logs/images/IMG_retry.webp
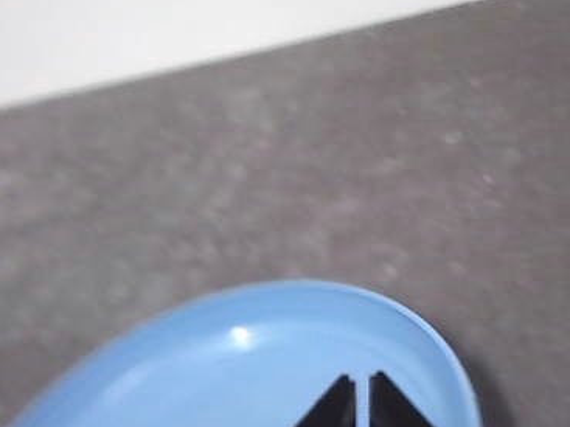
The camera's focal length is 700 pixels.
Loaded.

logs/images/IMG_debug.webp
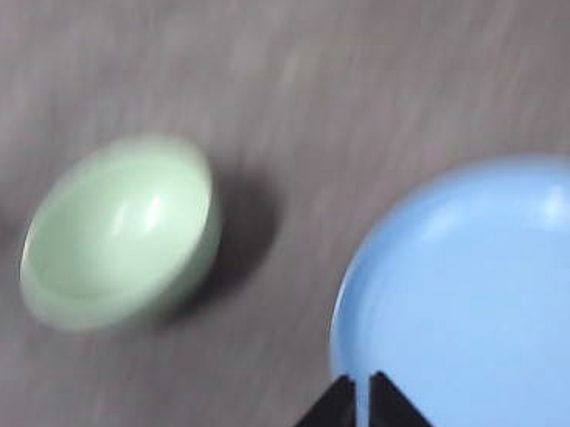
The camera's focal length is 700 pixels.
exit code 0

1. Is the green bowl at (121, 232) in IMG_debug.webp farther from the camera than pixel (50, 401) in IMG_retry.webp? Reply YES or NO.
YES
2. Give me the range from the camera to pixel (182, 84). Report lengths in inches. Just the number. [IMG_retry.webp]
28.7
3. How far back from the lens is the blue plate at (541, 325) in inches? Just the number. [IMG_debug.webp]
14.6
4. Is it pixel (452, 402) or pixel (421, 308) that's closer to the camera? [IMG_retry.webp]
pixel (452, 402)
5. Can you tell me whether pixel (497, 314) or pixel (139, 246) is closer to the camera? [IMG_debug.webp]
pixel (497, 314)
